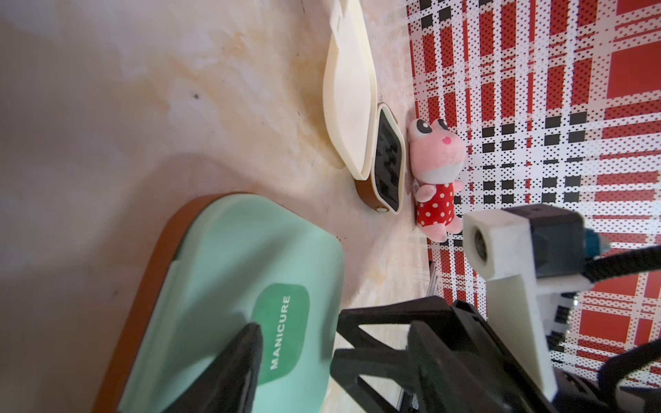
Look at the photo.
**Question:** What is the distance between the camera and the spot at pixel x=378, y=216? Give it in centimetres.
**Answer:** 28.8 cm

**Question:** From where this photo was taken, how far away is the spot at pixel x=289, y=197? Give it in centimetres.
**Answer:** 15.2 cm

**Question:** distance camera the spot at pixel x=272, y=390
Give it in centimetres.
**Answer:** 10.9 cm

